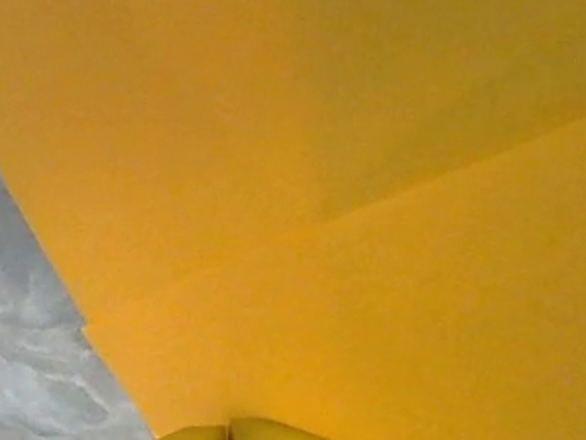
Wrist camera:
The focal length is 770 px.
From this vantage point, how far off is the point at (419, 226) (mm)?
Depth: 68 millimeters.
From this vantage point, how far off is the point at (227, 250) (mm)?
Depth: 82 millimeters.
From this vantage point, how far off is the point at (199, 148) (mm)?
Depth: 79 millimeters.
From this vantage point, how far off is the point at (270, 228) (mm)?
Depth: 77 millimeters.
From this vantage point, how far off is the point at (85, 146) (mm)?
Depth: 89 millimeters.
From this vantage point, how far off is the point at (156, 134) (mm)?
Depth: 82 millimeters.
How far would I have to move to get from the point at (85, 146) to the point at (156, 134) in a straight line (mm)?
It comes to 12 millimeters.
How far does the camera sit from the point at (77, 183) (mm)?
Maybe 93 millimeters.
